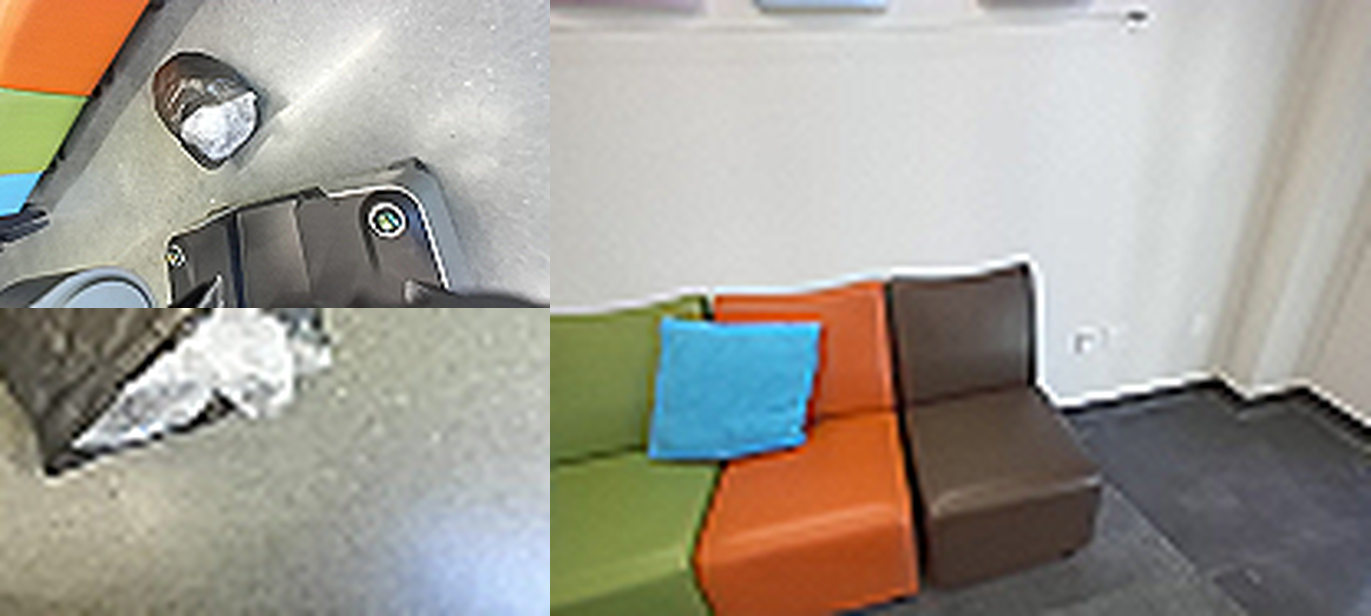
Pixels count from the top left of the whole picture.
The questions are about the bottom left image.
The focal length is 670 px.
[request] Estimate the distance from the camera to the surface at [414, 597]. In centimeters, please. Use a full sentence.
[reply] The camera sees the surface at [414, 597] at a depth of 87.0 cm.
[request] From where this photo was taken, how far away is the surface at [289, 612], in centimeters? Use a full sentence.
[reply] From the viewpoint of this photo, the surface at [289, 612] is 78.1 cm away.
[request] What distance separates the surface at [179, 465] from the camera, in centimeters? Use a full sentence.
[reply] From where the picture was taken, the surface at [179, 465] is about 71.9 cm away.
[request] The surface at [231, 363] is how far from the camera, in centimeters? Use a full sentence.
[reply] Relative to the camera, the surface at [231, 363] sits at a depth of 50.3 cm.
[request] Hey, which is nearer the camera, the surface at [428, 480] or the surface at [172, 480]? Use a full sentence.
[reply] Between the surface at [428, 480] and the surface at [172, 480], the one closer to the camera is the surface at [172, 480].
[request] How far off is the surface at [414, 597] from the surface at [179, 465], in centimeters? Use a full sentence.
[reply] The distance separating the surface at [179, 465] and the surface at [414, 597] is roughly 36.2 cm.
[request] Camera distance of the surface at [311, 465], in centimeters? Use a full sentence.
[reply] Relative to the camera, the surface at [311, 465] sits at a depth of 79.8 cm.
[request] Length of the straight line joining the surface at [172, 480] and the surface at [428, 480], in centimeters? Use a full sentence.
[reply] The direct distance between the surface at [172, 480] and the surface at [428, 480] works out to 35.5 cm.
